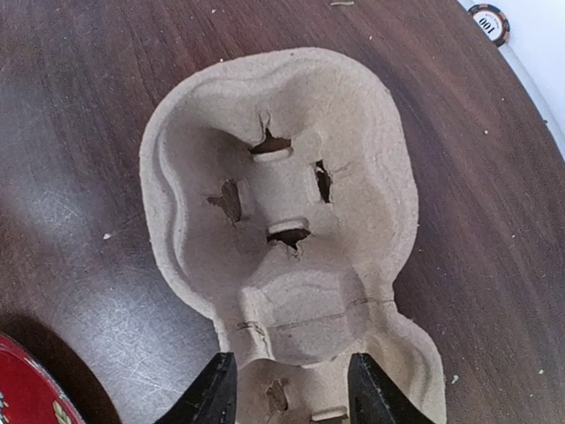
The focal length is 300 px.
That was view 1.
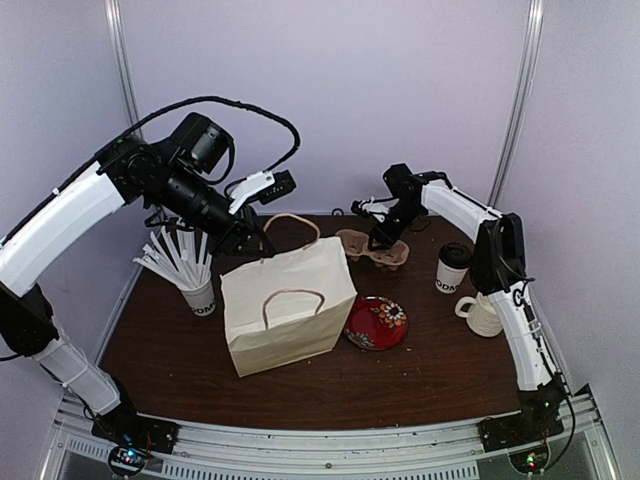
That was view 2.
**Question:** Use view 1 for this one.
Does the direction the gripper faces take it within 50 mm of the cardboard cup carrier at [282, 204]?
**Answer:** Yes

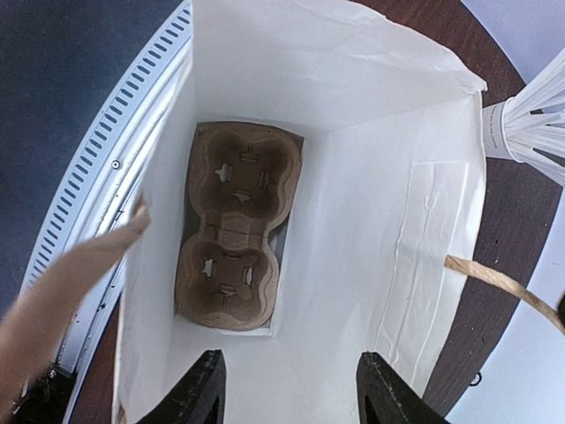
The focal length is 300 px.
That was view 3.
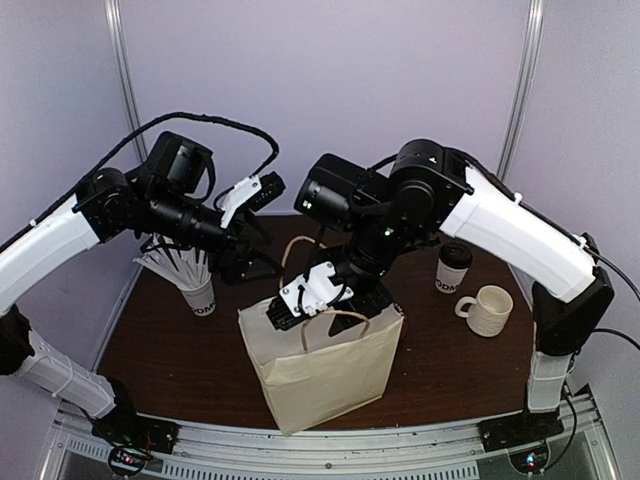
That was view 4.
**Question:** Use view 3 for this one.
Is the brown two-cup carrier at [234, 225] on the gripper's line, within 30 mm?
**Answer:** No

